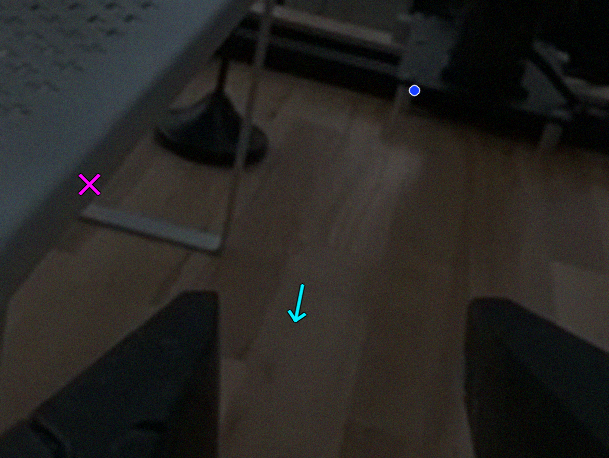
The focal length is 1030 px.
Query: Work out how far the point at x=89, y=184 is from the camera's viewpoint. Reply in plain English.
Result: Maybe 20.5 cm.
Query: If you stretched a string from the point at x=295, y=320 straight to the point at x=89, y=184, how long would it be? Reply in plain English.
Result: About 27.1 cm apart.
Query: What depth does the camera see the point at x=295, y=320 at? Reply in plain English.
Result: About 46.9 cm from the camera.
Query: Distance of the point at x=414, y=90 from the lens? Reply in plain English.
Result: That's 78.5 cm.
